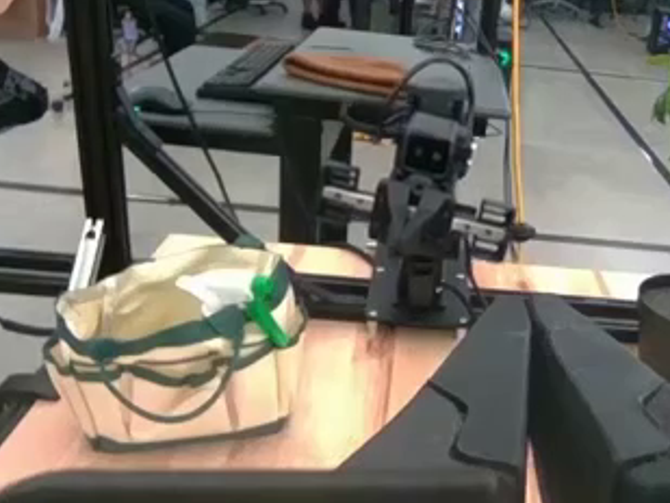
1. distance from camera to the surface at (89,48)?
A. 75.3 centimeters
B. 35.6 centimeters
A
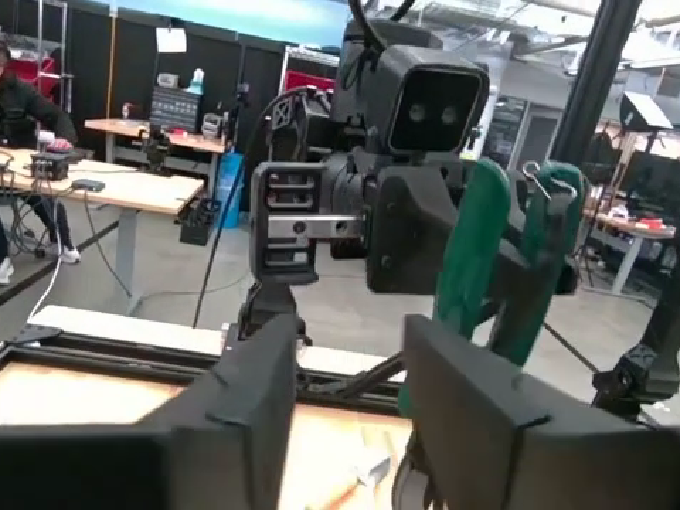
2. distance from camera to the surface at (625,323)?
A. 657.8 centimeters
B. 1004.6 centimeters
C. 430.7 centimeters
C
